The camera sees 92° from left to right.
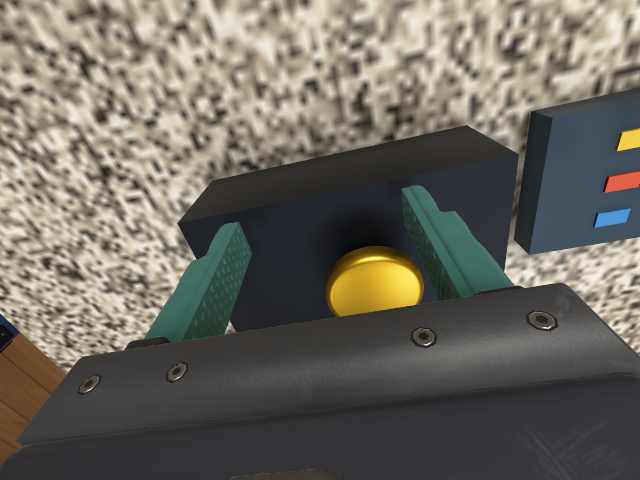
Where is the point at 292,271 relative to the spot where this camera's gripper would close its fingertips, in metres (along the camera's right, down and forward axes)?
(-0.018, 0.028, 0.035)

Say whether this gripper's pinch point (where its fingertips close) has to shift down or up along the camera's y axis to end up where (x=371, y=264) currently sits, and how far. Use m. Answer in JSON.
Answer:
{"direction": "down", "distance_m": 0.020}

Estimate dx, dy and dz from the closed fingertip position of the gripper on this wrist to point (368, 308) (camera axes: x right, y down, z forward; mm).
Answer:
(25, 45, 12)

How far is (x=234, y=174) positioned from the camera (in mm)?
222

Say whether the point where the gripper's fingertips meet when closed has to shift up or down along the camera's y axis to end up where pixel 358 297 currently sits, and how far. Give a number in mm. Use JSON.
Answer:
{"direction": "down", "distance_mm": 39}

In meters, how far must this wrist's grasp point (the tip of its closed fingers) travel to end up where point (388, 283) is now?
0.046

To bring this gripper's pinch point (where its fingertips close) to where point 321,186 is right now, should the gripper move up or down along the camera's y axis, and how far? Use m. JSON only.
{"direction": "up", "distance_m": 0.021}

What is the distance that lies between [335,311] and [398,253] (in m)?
0.046

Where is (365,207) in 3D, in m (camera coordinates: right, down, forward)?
(0.024, -0.017, 0.164)

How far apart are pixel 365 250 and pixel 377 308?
0.035 meters

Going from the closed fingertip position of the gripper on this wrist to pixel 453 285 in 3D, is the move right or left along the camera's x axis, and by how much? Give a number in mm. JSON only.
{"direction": "right", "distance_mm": 36}

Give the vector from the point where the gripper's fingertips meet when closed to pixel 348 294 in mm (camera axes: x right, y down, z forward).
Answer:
(14, 37, 6)

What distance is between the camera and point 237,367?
61 mm

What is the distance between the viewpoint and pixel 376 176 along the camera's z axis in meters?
0.164

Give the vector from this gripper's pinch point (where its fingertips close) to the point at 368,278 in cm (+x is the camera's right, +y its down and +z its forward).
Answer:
(2.3, 2.8, 0.1)

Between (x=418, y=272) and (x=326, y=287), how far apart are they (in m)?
0.047

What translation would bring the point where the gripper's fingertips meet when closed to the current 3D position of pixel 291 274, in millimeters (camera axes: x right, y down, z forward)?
(-18, 30, 37)

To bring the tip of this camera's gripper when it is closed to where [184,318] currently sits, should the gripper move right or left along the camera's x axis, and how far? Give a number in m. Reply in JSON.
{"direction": "left", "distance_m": 0.045}

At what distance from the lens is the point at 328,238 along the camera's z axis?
0.175 m

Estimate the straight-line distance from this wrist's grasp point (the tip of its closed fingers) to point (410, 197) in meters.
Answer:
0.044
